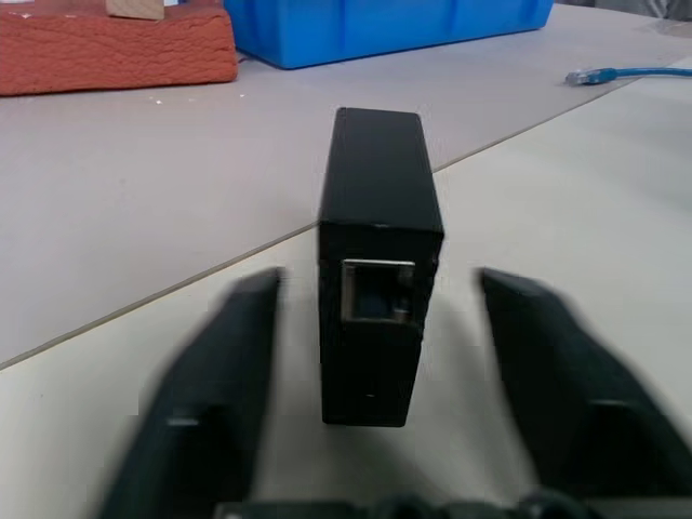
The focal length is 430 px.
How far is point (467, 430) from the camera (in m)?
0.096
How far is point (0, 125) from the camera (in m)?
0.232
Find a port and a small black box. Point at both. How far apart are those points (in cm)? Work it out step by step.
Port: pixel (378, 293), depth ≈ 7.9 cm
Small black box: pixel (378, 216), depth ≈ 7.1 cm
Gap in the image plane ≈ 1.3 cm
Depth gap = 7.9 − 7.1 = 0.8 cm
Straight-line distance = √(gap in the image plane² + depth gap²) = √(1.3² + 0.8²) = 1.5 cm
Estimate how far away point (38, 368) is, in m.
0.109
